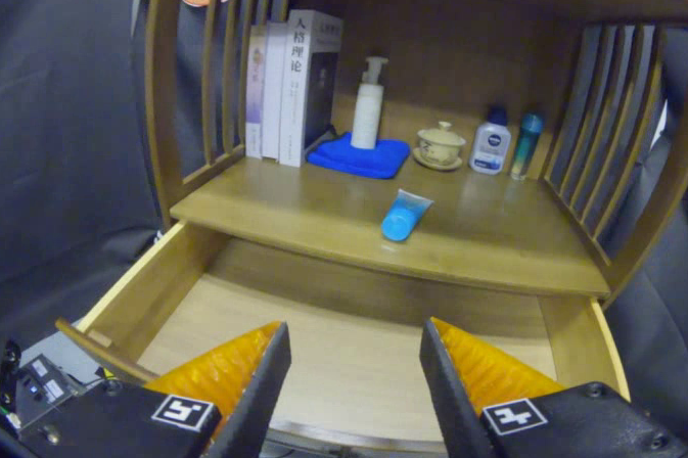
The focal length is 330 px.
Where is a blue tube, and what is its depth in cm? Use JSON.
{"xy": [409, 209], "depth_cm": 35.8}
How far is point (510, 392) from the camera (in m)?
0.079
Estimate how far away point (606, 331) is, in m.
0.241
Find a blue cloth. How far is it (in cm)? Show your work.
Pixel: (368, 163)
Edge pixels: (314, 149), (404, 161)
Size in pixels = √((404 − 314)² + (161 − 149)²) = 91 px
Real size ≈ 14.2 cm
Depth = focal length × real size / size in pixels = 330 × 14.2 / 91 = 51.5 cm
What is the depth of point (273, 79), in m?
0.422
